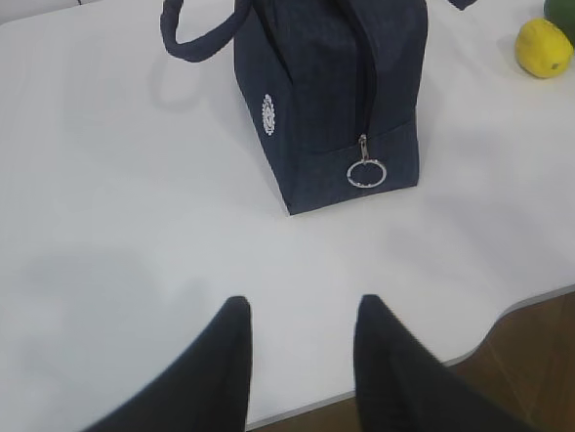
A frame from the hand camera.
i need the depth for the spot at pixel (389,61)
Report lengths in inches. 11.7 in
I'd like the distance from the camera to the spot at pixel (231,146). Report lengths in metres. 0.476 m
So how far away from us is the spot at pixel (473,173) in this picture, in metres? 0.421 m
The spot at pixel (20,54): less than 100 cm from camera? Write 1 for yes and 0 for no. 1
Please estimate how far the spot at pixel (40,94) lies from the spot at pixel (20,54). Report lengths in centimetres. 8.9 cm
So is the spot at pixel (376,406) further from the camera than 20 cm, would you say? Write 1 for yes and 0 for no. 0
